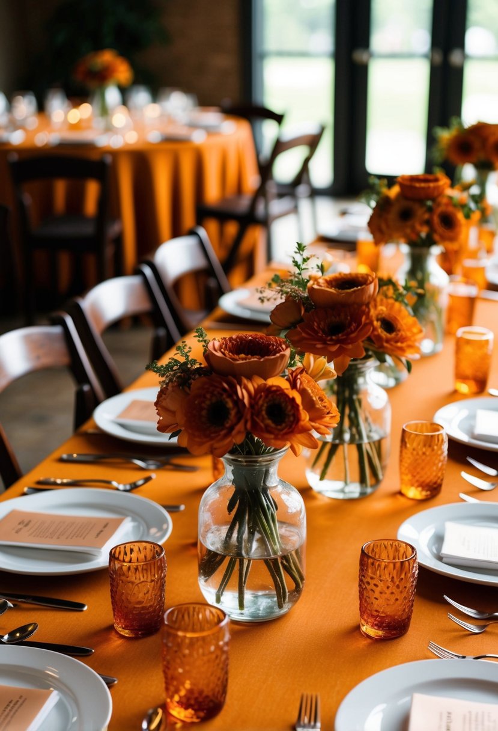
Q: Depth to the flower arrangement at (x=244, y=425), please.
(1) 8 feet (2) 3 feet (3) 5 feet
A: (3)
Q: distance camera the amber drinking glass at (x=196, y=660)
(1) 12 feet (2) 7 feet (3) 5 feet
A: (3)
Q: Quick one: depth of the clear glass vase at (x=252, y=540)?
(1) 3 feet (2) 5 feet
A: (2)
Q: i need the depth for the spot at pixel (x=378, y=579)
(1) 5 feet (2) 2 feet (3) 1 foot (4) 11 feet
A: (1)
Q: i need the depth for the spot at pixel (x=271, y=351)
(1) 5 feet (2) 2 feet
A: (1)
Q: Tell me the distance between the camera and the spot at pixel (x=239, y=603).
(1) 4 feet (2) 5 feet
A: (2)
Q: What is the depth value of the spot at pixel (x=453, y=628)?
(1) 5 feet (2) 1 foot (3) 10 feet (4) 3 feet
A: (1)
